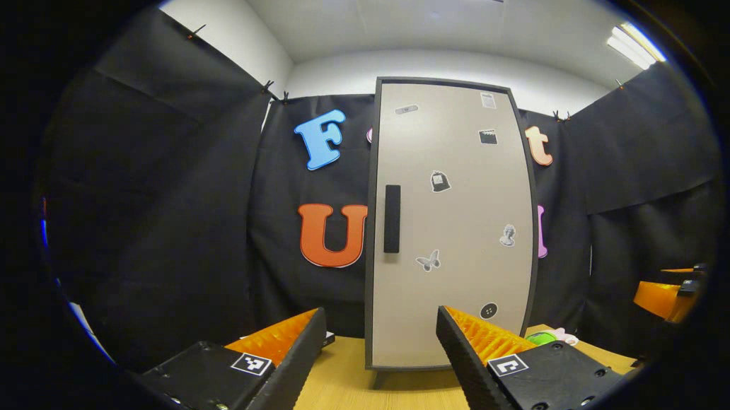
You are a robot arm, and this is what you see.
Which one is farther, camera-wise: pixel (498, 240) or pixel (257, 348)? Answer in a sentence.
Pixel (498, 240) is the farther one.
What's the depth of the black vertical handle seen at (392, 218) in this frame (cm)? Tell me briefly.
Approximately 42.9 centimetres.
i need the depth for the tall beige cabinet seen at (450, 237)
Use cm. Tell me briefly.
Around 41.4 centimetres.
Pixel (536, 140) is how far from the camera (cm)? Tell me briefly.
Estimated at 93.0 centimetres.
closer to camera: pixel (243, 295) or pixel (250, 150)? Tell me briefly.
Should be pixel (243, 295).
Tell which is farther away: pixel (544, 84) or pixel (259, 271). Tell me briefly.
Pixel (544, 84), by depth.
